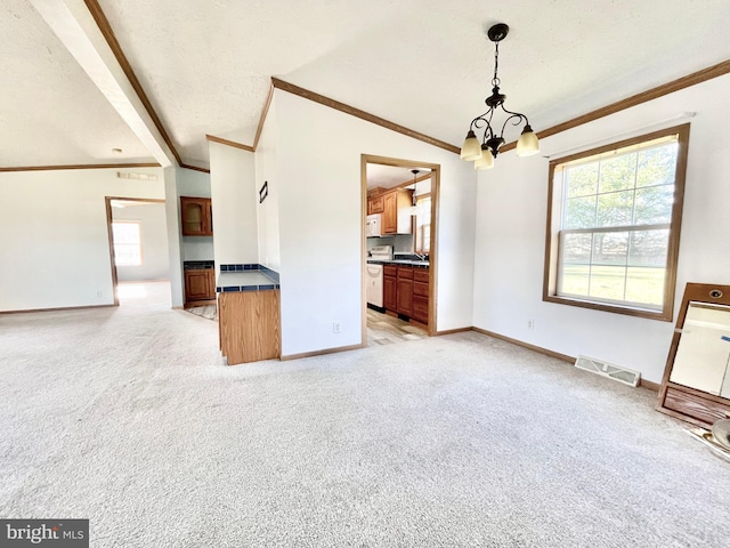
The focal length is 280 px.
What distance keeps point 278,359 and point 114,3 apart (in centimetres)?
305

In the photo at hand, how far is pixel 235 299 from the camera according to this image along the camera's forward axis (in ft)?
9.23

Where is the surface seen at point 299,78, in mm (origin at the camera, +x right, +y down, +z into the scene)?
(-613, -1827, 2639)

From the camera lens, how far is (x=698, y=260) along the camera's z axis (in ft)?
6.91

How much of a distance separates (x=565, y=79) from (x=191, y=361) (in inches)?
171

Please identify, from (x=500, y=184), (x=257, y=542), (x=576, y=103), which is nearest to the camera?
(x=257, y=542)

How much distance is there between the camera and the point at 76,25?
1.83m

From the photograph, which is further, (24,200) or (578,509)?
(24,200)

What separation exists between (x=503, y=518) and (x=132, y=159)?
712cm

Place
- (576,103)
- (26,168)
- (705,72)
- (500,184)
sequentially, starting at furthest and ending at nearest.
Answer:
(26,168), (500,184), (576,103), (705,72)

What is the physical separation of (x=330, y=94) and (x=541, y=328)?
3.36m

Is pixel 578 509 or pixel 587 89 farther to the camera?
pixel 587 89

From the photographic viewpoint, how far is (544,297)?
3.10 m

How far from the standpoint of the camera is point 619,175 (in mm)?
2564

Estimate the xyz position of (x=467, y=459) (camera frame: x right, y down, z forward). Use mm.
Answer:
(566, 1028, 1566)

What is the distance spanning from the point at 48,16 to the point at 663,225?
4.57 metres

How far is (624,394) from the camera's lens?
226cm

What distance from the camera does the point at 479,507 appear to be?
4.17 feet

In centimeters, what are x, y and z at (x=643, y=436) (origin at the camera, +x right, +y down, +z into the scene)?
(174, 101, 176)

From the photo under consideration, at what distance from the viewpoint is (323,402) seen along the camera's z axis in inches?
84.8

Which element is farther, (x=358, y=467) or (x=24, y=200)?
(x=24, y=200)

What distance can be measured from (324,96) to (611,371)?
12.4ft

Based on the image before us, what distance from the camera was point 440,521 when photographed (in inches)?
47.4
